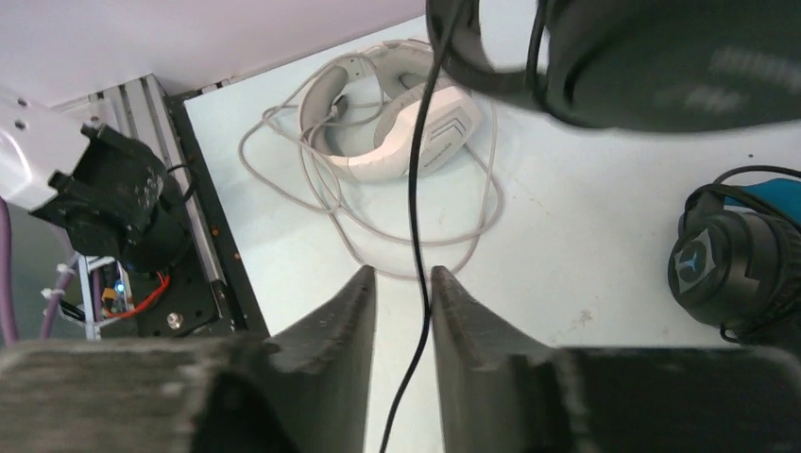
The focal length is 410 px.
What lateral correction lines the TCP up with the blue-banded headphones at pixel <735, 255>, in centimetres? 25.7 cm right
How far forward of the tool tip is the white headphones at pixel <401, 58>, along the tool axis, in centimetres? 34.6 cm
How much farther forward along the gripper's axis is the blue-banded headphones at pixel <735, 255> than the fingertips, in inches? 3.9 in
